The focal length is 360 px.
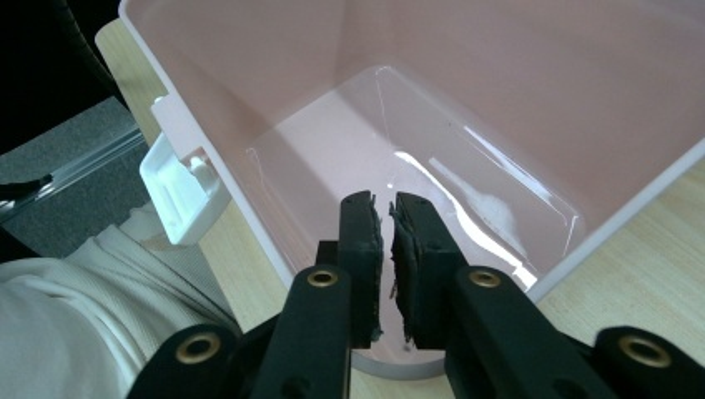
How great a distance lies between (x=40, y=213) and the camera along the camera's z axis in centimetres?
113.4

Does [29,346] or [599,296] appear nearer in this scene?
[599,296]

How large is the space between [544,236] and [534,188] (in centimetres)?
3.2

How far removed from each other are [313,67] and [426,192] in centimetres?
12.7

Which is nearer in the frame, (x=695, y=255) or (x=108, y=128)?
(x=695, y=255)

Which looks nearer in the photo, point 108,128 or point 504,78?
point 504,78

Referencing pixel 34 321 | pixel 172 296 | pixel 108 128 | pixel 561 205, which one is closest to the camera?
pixel 561 205

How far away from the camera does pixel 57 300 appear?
28.3cm

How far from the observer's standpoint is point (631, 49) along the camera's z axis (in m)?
0.139

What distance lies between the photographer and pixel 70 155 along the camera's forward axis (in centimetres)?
124.2

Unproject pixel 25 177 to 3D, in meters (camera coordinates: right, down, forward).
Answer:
(-1.113, -0.075, 1.224)

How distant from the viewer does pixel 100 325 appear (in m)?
0.261

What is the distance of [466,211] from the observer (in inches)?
8.82

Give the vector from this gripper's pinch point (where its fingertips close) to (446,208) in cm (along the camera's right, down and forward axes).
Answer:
(5.1, 0.0, 11.6)

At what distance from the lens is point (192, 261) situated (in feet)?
1.119

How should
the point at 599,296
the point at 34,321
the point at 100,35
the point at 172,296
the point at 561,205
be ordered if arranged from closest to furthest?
the point at 599,296, the point at 561,205, the point at 34,321, the point at 172,296, the point at 100,35

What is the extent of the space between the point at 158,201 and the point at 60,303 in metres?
0.217

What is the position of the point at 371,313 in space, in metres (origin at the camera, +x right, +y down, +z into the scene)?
(0.004, 0.025, 0.079)

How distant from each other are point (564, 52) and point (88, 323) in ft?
1.127

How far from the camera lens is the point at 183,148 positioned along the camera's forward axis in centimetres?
11.6

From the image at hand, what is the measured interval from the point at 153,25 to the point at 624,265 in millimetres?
283

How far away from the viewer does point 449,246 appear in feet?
0.243

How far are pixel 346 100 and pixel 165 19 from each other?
0.451ft

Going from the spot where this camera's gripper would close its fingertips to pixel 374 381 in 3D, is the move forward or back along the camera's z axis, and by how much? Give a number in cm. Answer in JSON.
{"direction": "forward", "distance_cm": 7.2}

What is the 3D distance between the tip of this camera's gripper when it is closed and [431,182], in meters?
0.135

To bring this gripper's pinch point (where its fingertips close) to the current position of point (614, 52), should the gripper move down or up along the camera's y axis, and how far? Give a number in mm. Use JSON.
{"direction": "up", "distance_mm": 66}

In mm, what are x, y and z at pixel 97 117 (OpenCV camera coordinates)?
(-937, -301, 1319)
